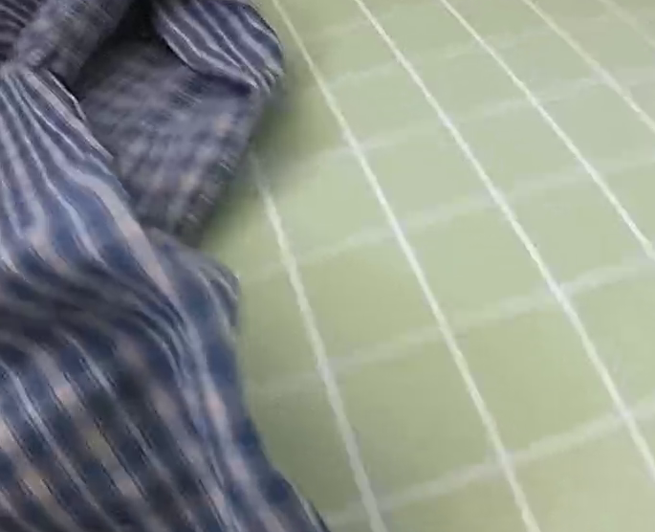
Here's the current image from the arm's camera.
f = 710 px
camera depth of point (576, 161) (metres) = 0.256
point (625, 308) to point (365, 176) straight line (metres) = 0.106
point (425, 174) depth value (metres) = 0.264
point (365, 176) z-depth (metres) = 0.268
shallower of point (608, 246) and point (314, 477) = point (314, 477)
